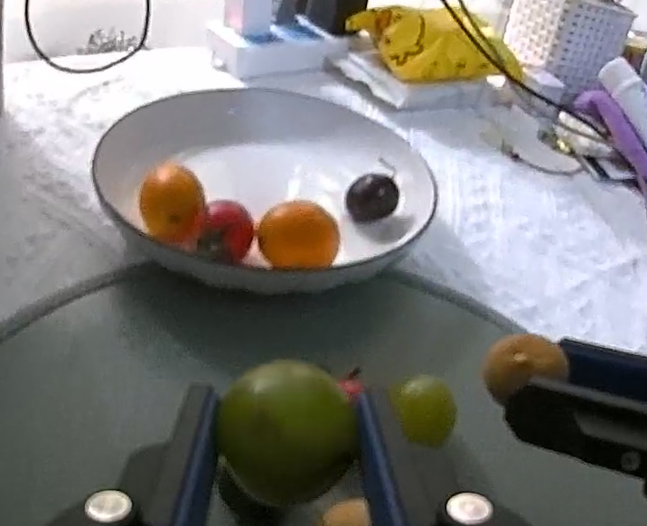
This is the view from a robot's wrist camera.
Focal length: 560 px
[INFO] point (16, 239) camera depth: 0.24 meters
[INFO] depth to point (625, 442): 0.11 meters
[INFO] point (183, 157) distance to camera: 0.31 meters
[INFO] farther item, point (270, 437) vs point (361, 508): point (361, 508)
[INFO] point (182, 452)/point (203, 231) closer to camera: point (182, 452)
